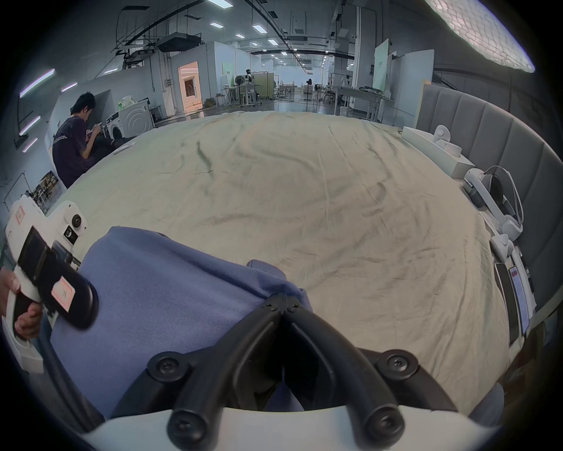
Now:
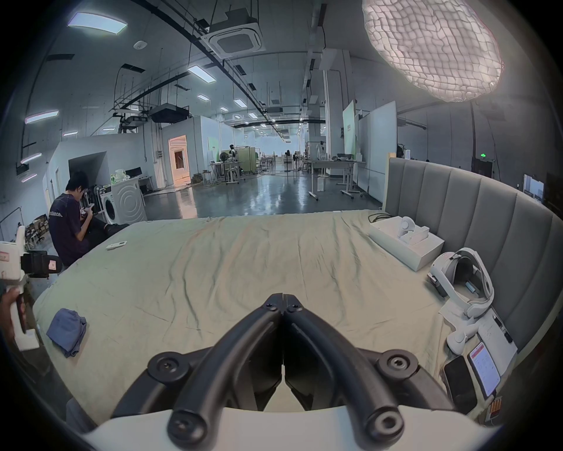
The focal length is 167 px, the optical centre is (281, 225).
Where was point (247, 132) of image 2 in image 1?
[265, 61]
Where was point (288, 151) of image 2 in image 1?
[309, 80]
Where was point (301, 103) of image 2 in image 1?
[329, 36]
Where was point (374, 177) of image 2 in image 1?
[401, 117]
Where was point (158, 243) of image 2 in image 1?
[169, 133]
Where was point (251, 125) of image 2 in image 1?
[270, 52]
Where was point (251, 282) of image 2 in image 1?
[278, 140]
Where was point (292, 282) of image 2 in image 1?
[326, 144]
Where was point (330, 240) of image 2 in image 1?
[362, 131]
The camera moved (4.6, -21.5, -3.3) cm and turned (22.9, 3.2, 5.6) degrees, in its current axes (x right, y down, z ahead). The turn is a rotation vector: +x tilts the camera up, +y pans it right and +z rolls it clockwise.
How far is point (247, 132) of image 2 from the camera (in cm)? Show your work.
In image 1: (265, 61)
Lens distortion: too large to triangulate
Estimated depth ≈ 639.1 cm
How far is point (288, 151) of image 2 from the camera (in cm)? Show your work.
In image 1: (309, 80)
Lens distortion: too large to triangulate
Estimated depth ≈ 627.7 cm
